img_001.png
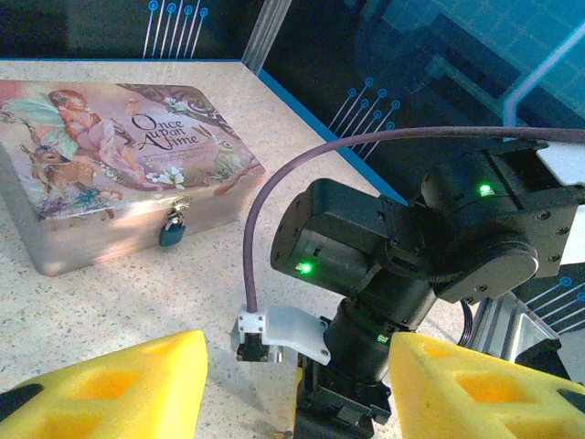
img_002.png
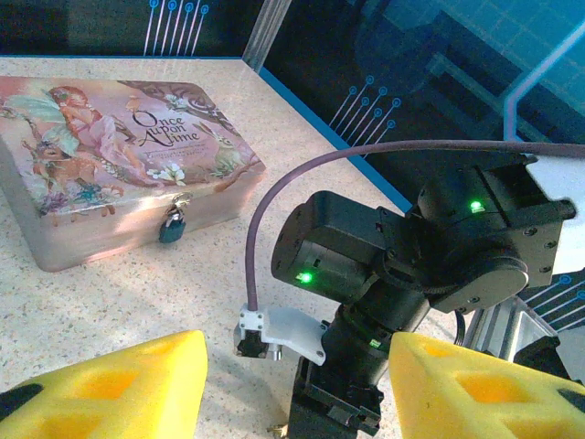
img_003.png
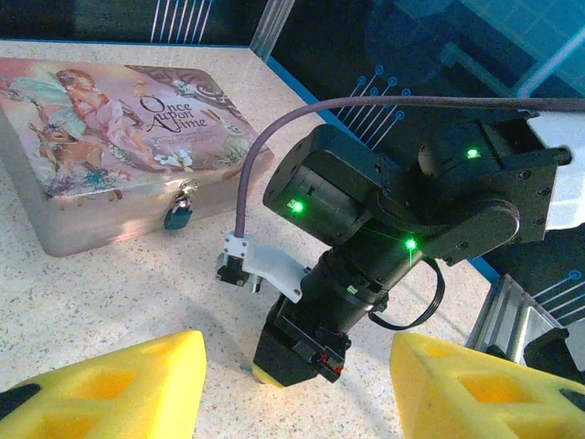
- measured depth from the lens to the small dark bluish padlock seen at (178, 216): 15 inches
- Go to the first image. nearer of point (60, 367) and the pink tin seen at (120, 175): Point (60, 367)
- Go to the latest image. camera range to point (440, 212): 8 inches
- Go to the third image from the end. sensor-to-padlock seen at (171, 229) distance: 15 inches
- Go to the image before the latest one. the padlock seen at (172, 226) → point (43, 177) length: 5 inches
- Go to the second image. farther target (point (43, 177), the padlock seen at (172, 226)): The padlock seen at (172, 226)
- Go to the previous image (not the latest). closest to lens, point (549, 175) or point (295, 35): Point (549, 175)
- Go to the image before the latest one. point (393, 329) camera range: 10 inches
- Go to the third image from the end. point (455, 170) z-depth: 9 inches
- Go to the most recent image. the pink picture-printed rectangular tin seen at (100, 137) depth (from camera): 13 inches
